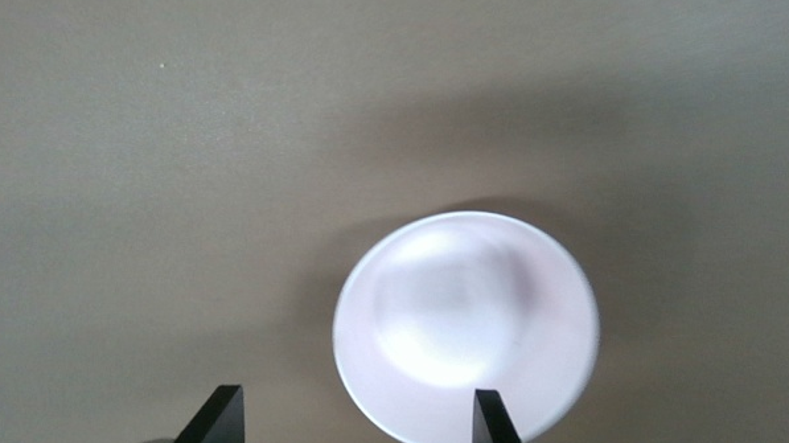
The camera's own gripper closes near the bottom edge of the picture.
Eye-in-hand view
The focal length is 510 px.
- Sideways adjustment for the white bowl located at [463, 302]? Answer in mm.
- 49 millimetres right
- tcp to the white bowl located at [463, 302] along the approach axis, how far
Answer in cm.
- about 11.0 centimetres
